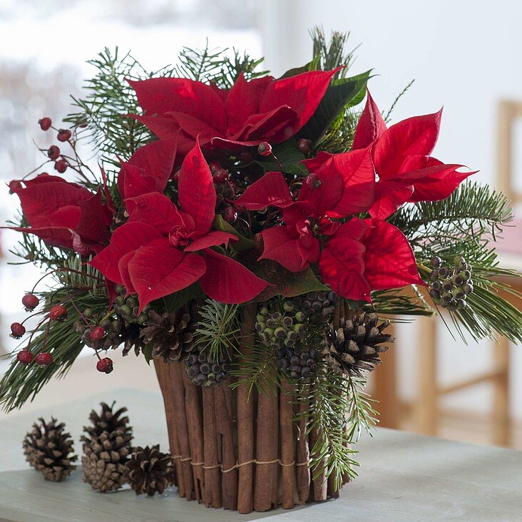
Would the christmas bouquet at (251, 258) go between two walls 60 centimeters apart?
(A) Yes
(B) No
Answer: A
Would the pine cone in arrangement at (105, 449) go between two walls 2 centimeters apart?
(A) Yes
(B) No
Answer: B
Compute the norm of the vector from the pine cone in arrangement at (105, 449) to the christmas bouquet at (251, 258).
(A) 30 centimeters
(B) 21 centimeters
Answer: B
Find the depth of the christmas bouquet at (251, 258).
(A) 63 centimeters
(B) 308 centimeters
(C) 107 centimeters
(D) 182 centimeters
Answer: C
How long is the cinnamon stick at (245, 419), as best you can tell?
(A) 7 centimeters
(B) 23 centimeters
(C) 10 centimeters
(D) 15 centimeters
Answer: D
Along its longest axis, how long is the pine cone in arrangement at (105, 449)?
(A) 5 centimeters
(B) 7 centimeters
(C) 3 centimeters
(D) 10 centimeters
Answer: B
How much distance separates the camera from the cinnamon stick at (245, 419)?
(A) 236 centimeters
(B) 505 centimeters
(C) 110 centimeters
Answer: C
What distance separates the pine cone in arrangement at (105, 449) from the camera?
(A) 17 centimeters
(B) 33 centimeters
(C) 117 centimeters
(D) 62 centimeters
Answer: C
